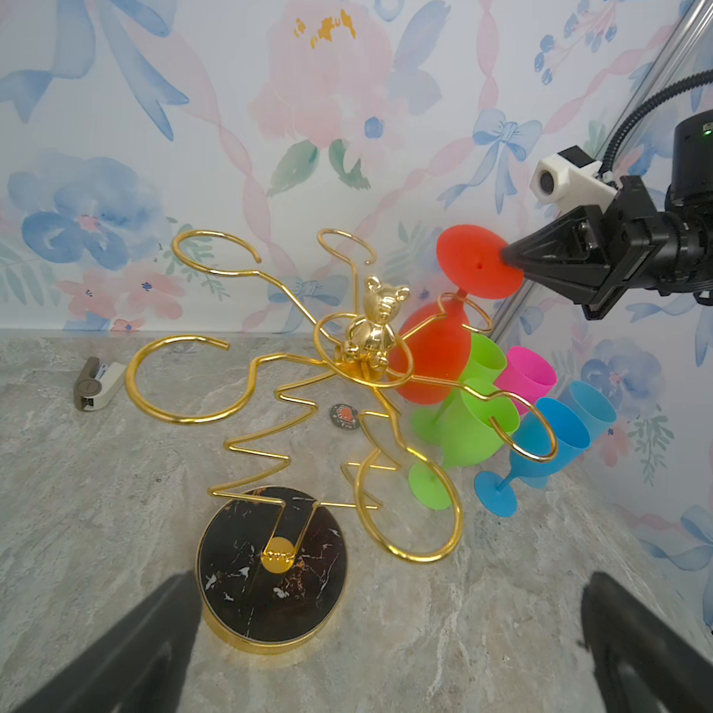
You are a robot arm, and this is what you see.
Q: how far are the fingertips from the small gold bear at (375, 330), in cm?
16.3 centimeters
